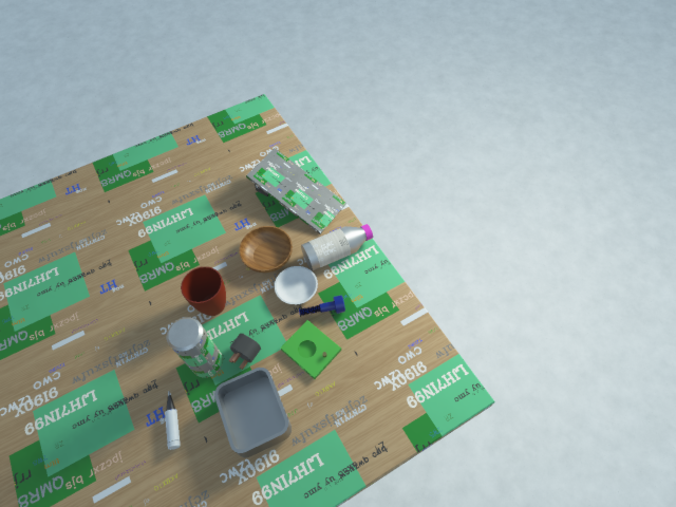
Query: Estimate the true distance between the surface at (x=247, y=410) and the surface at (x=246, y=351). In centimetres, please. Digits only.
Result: 9.3
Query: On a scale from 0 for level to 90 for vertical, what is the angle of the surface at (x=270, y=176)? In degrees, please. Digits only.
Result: 17
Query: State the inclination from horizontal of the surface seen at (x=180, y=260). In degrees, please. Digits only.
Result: 0
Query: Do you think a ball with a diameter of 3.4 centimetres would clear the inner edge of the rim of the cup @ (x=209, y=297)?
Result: yes
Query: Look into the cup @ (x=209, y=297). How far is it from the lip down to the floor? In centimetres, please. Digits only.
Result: 7.6
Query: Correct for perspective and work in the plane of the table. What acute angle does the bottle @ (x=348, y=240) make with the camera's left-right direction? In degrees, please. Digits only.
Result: 26
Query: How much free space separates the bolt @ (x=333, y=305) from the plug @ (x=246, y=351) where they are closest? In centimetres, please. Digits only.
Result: 8.5
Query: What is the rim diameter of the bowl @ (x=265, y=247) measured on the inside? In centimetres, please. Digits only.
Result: 9.5
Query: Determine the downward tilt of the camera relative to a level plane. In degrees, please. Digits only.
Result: 58
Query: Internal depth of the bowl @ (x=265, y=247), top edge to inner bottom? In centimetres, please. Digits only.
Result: 2.5
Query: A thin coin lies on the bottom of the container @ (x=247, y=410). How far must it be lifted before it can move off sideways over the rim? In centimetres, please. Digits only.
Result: 3.7
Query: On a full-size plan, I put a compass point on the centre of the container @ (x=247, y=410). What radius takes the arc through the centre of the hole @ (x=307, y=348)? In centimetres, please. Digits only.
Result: 13.2
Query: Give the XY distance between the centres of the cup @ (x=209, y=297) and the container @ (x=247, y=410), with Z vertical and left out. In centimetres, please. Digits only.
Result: 21.6
